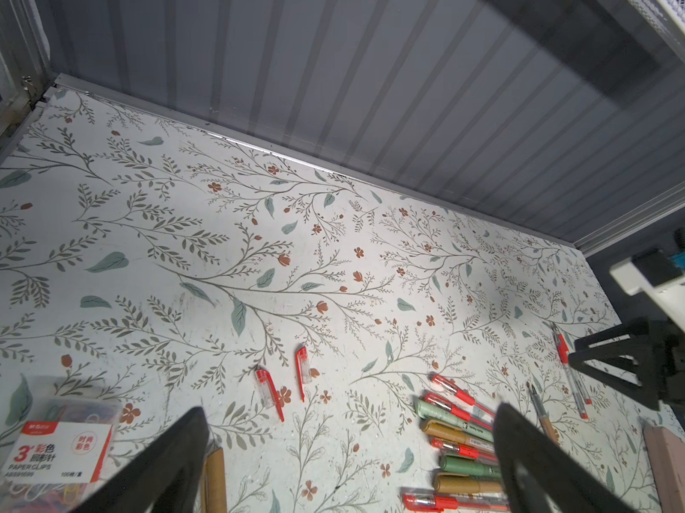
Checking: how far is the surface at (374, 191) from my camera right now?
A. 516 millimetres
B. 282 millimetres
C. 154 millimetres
A.
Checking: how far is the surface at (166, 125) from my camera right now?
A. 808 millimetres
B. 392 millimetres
B.
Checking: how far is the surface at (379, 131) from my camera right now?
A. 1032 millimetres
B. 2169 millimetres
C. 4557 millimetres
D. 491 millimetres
D.
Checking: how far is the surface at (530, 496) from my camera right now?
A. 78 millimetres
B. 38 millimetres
A.
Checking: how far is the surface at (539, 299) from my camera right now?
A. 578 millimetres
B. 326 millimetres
A.
